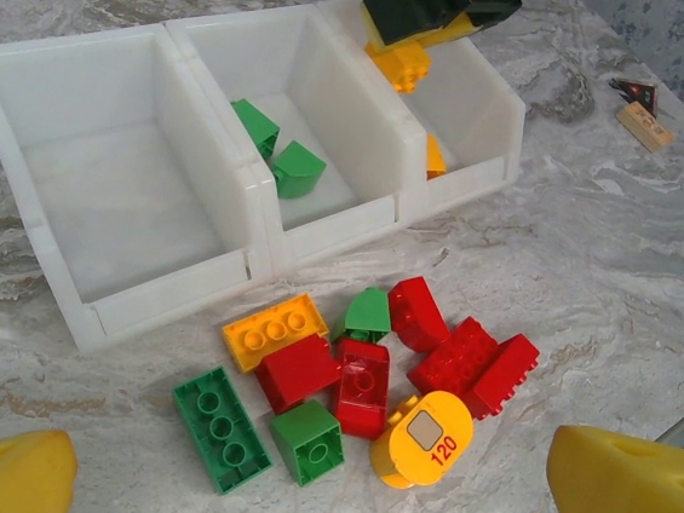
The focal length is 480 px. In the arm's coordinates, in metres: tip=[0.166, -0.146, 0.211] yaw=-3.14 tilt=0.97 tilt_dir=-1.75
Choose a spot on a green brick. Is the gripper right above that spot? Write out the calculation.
Green brick: at (228, 443)
Where the gripper would land: (217, 505)
Error right in the image ≈ 0.002 m
Error up in the image ≈ 0.031 m
Image right, in the arm's axes = (cos(yaw), sin(yaw)) = (cos(-3.14), sin(-3.14)) = (-1.000, -0.002)
Image up, in the arm's axes = (-sin(yaw), cos(yaw)) = (0.002, -1.000)
Move = error right × image right + error up × image up = 0.002 × (-1.000, -0.002) + 0.031 × (0.002, -1.000) = (-0.002, -0.031) m
Target = tip + move = (0.166, -0.146) + (-0.002, -0.031) = (0.164, -0.177) m
Distance to move = √((-0.002)² + (-0.031)²) = 0.031 m
Lined up (within 0.02 m)? 0.031 ≥ 0.02, so no
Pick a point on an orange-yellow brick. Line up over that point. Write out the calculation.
Orange-yellow brick: at (260, 334)
Where the gripper would land: (217, 505)
Error right in the image ≈ 0.018 m
Error up in the image ≈ 0.100 m
Image right, in the arm's axes = (cos(yaw), sin(yaw)) = (cos(-3.14), sin(-3.14)) = (-1.000, -0.002)
Image up, in the arm's axes = (-sin(yaw), cos(yaw)) = (0.002, -1.000)
Move = error right × image right + error up × image up = 0.018 × (-1.000, -0.002) + 0.100 × (0.002, -1.000) = (-0.018, -0.100) m
Target = tip + move = (0.166, -0.146) + (-0.018, -0.100) = (0.148, -0.246) m
Distance to move = √((-0.018)² + (-0.100)²) = 0.102 m
Lined up before the move (within 0.02 m)? 0.102 ≥ 0.02, so no
